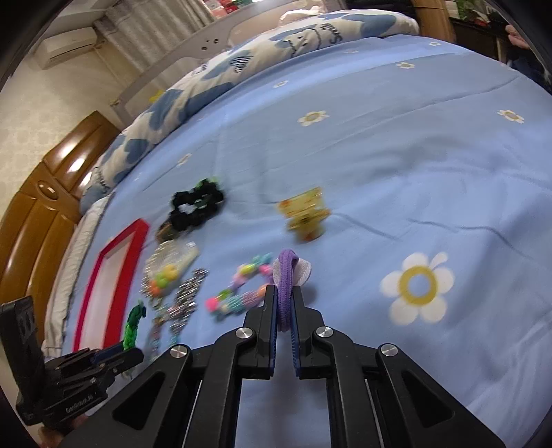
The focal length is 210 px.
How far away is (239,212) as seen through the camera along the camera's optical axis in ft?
0.799

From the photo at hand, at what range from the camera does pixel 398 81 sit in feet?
0.892

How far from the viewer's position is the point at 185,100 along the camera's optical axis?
680 millimetres

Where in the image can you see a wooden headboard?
(45, 206)

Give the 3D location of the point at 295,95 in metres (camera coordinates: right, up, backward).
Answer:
(0.032, 0.310, -0.391)

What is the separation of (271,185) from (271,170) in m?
0.030

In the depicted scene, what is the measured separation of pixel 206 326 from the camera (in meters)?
0.170

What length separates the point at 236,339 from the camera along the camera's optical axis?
0.234 ft

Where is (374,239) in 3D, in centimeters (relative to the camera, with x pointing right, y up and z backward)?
(6.9, -0.2, -14.6)

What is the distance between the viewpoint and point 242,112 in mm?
462

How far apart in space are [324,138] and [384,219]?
0.520ft

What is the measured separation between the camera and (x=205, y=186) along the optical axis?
0.850 ft

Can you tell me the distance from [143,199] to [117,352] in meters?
0.432

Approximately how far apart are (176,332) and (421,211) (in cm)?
24.8

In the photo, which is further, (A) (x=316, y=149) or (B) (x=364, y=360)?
(A) (x=316, y=149)

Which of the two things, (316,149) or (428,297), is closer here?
(428,297)

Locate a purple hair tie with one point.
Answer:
(286, 279)

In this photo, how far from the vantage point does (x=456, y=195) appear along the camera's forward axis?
0.128m

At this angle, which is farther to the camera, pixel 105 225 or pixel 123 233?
pixel 105 225
